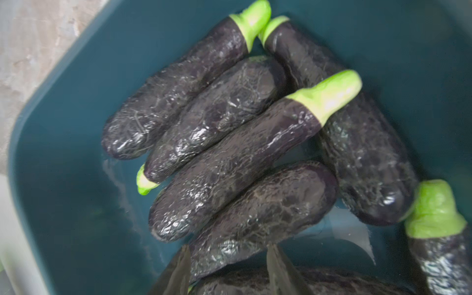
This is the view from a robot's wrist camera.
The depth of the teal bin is 7.9 cm.
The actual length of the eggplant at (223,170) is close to 16.0 cm.
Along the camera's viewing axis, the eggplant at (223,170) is 10.8 cm out.
